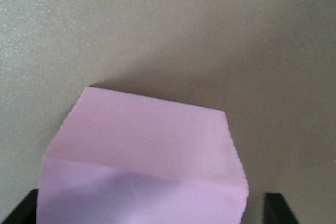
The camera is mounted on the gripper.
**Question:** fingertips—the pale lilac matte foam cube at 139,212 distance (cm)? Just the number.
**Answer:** 5.7

